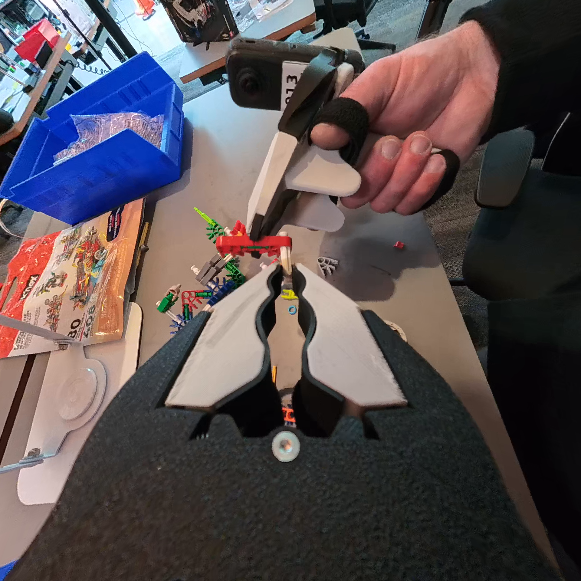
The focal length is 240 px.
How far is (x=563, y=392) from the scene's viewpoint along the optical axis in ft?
0.572

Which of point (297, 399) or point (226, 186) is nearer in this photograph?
point (297, 399)

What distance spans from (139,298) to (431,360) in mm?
374

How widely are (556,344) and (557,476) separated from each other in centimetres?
9.2

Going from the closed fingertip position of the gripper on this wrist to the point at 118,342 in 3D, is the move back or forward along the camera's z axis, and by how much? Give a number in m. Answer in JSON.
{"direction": "forward", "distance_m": 0.180}

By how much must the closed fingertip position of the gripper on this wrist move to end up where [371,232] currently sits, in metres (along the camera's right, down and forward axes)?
(0.091, -0.050, 0.122)

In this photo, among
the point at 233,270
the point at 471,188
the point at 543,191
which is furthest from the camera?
the point at 471,188

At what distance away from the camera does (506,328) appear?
9.41 inches

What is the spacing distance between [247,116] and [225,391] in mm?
495

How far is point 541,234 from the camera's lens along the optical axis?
61.8cm

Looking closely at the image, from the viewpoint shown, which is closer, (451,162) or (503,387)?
(451,162)

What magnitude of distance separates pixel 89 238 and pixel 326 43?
54.8 centimetres

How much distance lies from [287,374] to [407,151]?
21.3cm

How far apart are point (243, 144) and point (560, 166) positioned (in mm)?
791

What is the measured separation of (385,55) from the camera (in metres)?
1.764

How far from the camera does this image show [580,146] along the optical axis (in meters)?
0.562

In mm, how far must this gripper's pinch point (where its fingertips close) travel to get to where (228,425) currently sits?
106

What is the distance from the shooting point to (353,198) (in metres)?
0.192

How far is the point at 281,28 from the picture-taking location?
1.168m

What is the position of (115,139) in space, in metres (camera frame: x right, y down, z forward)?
(-0.244, -0.211, 0.340)

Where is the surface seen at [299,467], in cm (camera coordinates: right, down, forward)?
(0.2, 3.5, 4.9)

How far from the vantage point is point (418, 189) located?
175mm

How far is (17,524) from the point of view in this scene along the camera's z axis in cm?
28.4

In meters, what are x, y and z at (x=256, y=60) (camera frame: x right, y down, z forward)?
(-0.027, -0.182, 0.194)

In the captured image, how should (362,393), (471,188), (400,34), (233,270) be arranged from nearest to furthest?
(362,393) < (233,270) < (471,188) < (400,34)

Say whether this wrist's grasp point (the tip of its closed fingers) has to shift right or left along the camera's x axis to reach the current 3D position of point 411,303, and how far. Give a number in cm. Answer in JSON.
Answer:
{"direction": "right", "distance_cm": 11.6}

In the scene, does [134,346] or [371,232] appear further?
[134,346]
